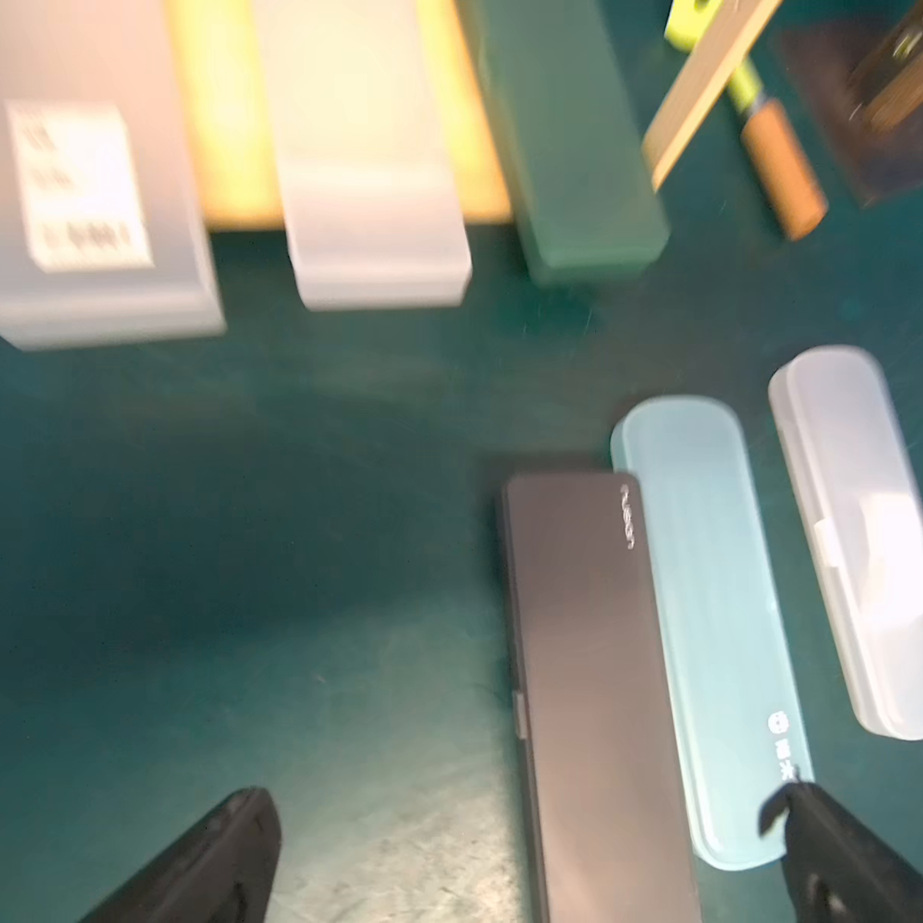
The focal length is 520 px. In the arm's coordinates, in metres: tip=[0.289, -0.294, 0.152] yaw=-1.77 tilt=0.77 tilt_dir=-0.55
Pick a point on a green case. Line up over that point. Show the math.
Green case: pixel (588, 209)
Where the gripper would land: (432, 689)
Offset right in the picture ~ 0.057 m
Offset up in the picture ~ 0.201 m
Picture right, in the arm's axes = (cos(yaw), sin(yaw)) = (cos(-1.77), sin(-1.77)) = (-0.198, -0.980)
Picture up, in the arm's axes = (-sin(yaw), cos(yaw)) = (0.980, -0.198)
Move = offset right * picture right + offset up * picture up = 0.057 * (-0.198, -0.980) + 0.201 * (0.980, -0.198) = (0.186, -0.096) m
Goal = tip + move = (0.289, -0.294) + (0.186, -0.096) = (0.475, -0.390) m
Length of the move = sqrt(0.186**2 + (-0.096)**2) = 0.209 m
Already lined up (within 0.02 m)? 0.209 >= 0.02, so no
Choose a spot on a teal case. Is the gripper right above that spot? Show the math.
Teal case: pixel (680, 440)
Where the gripper would land: (432, 689)
Offset right in the picture ~ 0.122 m
Offset up in the picture ~ 0.112 m
Picture right, in the arm's axes = (cos(yaw), sin(yaw)) = (cos(-1.77), sin(-1.77)) = (-0.198, -0.980)
Picture up, in the arm's axes = (-sin(yaw), cos(yaw)) = (0.980, -0.198)
Move = offset right * picture right + offset up * picture up = 0.122 * (-0.198, -0.980) + 0.112 * (0.980, -0.198) = (0.086, -0.142) m
Goal = tip + move = (0.289, -0.294) + (0.086, -0.142) = (0.375, -0.436) m
Length of the move = sqrt(0.086**2 + (-0.142)**2) = 0.166 m
Lined up (within 0.02 m)? 0.166 >= 0.02, so no
